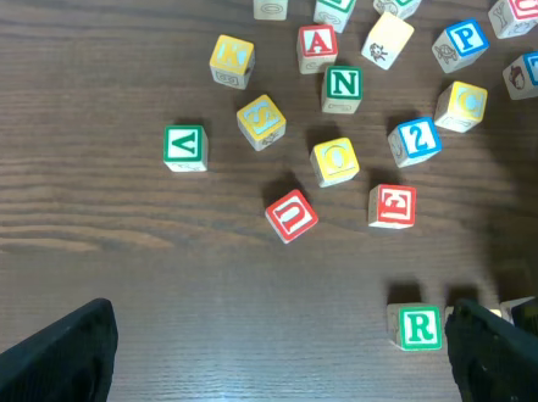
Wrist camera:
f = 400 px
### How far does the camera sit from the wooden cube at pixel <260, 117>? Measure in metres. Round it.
0.32 m.

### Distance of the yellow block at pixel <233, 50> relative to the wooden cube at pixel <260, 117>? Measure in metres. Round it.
0.06 m.

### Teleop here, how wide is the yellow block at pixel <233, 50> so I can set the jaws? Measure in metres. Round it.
0.03 m.

